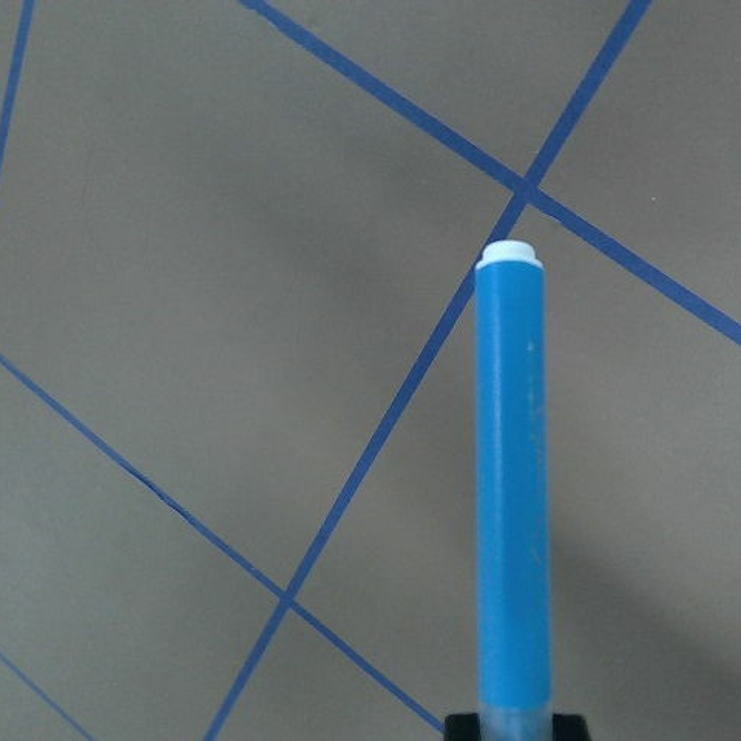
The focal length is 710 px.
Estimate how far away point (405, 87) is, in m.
0.44
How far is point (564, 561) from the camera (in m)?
0.49
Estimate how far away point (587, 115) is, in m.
0.40
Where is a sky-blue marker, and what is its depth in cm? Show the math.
Pixel: (511, 490)
Edges: (477, 491), (545, 490)
Apparent size = sqrt((545 - 477)**2 + (491 - 490)**2) = 68 px
Actual size ~ 1.4 cm
Depth = focal length * actual size / apparent size = 710 * 1.4 / 68 = 14.6 cm
